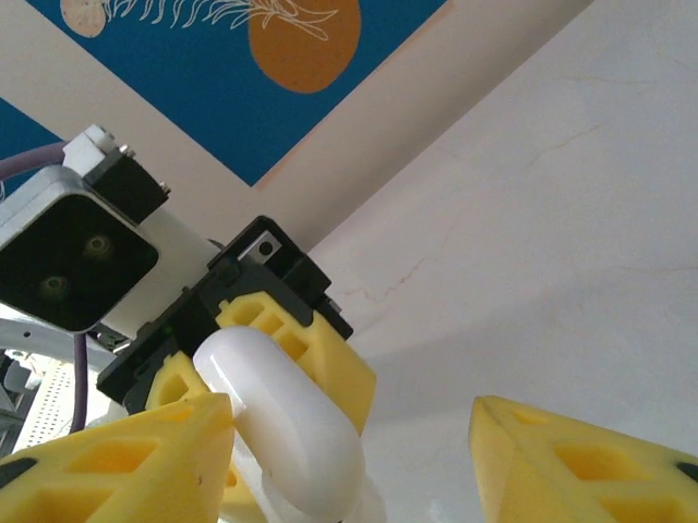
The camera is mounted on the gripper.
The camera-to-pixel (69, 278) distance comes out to 132 millimetres.
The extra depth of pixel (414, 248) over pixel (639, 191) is 157 millimetres.
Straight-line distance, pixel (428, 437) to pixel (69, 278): 362 millimetres.
